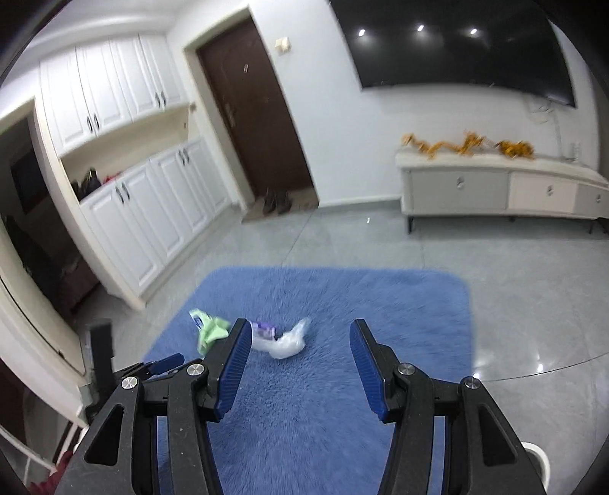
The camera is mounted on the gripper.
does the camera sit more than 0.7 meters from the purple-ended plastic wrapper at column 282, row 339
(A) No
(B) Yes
(A)
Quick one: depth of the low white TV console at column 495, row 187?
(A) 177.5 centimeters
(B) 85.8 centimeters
(B)
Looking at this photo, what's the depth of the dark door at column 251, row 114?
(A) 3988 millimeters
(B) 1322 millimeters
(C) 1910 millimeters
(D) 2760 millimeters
(C)
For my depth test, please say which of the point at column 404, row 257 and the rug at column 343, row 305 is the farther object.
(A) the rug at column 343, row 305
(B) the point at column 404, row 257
(B)
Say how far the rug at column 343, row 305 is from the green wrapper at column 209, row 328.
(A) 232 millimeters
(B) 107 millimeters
(A)
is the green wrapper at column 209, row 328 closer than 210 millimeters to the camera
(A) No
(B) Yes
(A)
